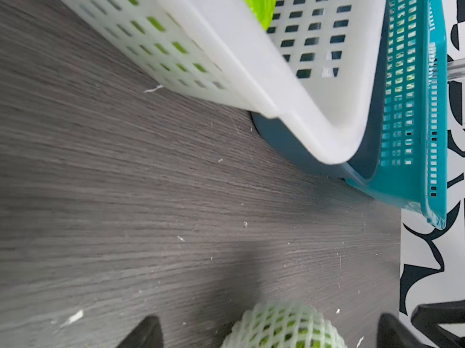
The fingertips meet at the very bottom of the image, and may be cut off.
The Euclidean distance from the gripper fingertips to the white basket @ (212, 35) is 0.09 metres.
